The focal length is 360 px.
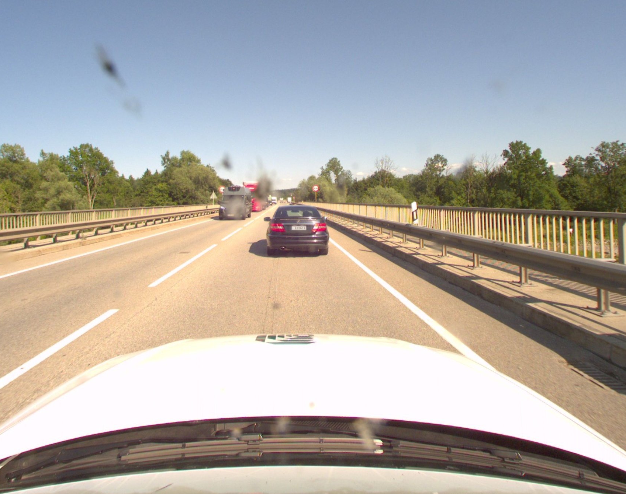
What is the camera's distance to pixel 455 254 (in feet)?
28.2

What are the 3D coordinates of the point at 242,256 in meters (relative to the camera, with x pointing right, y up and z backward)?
(-1.93, -0.26, -9.63)

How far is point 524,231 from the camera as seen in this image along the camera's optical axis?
7461mm

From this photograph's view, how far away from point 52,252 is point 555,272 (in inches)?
475

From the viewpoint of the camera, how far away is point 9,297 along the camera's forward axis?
5555mm

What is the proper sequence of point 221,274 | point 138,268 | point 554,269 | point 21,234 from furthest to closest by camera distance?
point 21,234 > point 138,268 > point 221,274 > point 554,269

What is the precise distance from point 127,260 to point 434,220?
9.04 m

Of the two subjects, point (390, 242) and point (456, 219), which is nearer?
point (456, 219)

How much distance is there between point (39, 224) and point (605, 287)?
49.5 feet

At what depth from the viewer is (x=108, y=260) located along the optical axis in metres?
8.99

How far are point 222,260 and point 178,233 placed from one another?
887cm

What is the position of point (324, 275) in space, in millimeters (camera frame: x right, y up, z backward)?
(199, -538, -7385)

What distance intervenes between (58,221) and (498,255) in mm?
14692

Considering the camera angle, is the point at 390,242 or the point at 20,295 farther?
the point at 390,242

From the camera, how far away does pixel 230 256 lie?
970 centimetres

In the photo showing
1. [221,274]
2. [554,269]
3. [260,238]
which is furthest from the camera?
[260,238]

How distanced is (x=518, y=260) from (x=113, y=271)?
300 inches

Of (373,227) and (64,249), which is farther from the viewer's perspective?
(373,227)

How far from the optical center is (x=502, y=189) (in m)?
81.1

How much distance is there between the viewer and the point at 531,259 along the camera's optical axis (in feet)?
16.9

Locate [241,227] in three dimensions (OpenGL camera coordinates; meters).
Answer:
(-4.01, 1.08, -19.60)

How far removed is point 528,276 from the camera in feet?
20.5

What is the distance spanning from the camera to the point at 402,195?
74127 millimetres
